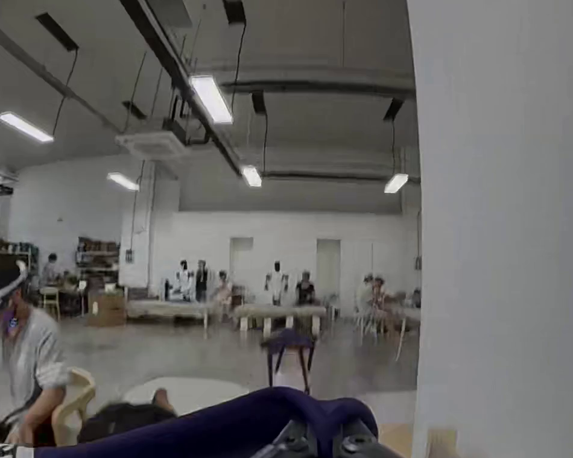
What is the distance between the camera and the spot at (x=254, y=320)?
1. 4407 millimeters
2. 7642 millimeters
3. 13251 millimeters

2.

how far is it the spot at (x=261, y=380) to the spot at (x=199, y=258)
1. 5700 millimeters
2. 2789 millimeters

1.

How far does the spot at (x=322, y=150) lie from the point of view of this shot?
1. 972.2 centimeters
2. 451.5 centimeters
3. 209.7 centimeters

1.

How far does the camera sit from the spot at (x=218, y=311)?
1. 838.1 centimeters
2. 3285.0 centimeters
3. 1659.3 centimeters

1.

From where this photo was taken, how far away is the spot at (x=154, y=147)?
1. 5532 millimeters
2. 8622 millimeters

1.

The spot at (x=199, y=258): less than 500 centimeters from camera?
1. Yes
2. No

2.

